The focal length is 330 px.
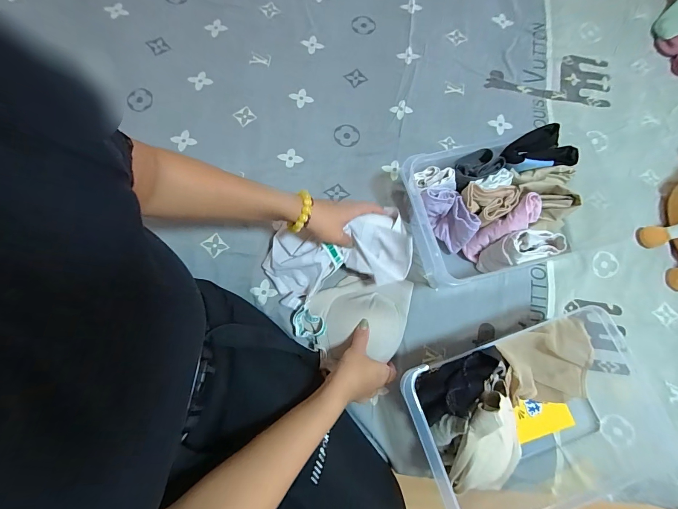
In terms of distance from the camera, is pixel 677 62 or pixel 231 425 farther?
pixel 677 62

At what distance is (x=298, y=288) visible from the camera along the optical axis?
1.888 ft

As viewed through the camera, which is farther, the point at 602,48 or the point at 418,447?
the point at 602,48

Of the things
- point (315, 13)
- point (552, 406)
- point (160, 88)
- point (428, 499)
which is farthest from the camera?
point (428, 499)

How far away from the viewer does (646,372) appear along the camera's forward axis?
0.576 metres

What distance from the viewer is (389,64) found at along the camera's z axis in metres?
0.718

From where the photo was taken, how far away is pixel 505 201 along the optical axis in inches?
21.57

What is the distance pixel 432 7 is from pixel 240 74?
1.518 feet

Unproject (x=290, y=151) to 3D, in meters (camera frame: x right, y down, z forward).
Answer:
(-0.101, -0.211, 0.672)

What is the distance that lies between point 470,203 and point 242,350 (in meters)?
0.432

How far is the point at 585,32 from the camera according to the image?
737 millimetres

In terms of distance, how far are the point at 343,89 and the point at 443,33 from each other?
261 mm

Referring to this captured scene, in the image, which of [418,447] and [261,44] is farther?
[261,44]

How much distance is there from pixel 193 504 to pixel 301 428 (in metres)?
0.131

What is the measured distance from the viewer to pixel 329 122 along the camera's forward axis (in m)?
0.697

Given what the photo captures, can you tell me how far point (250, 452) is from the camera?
1.258ft

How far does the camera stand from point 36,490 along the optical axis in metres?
0.166

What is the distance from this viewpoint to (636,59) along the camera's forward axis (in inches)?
28.37

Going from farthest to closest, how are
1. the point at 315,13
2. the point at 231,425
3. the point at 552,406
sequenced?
1. the point at 315,13
2. the point at 552,406
3. the point at 231,425

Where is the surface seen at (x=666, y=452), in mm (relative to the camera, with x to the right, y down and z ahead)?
(533, 323, 532)

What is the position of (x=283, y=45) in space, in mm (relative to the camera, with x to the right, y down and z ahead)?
(-124, -465, 728)

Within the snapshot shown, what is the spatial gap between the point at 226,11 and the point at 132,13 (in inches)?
8.14

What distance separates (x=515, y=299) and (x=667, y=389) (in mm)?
288
